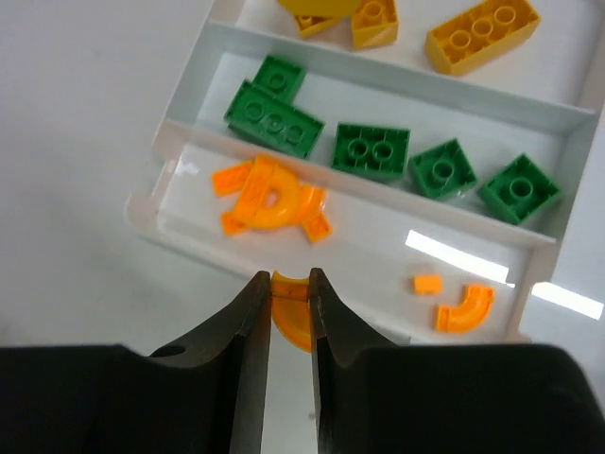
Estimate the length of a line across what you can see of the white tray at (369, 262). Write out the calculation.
Real size ≈ 26.2 cm
Edge pixels: (156, 139), (563, 239)
Size in pixels = √((563 - 156)² + (239 - 139)²) = 419 px
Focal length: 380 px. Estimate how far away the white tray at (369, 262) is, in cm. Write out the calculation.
Depth = focal length × real size / size in pixels = 380 × 26.2 / 419 = 23.8 cm
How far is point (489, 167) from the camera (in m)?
0.249
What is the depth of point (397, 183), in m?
0.255
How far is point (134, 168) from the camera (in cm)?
29.5
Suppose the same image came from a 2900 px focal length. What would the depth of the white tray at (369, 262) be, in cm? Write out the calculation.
Depth = focal length × real size / size in pixels = 2900 × 26.2 / 419 = 181.3 cm
